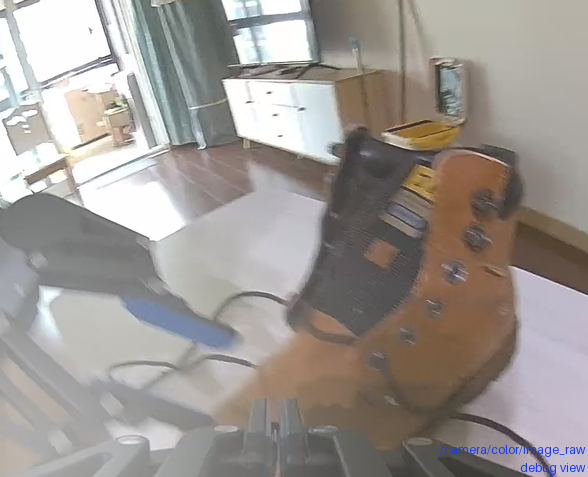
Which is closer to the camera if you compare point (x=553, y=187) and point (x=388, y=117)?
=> Point (x=553, y=187).
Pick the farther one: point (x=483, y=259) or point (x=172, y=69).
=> Point (x=172, y=69).
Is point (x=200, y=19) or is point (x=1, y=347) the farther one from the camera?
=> Point (x=200, y=19).
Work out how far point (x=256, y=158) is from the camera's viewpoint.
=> 2.95 metres.
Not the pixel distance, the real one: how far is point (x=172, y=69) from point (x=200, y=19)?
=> 0.51 metres.
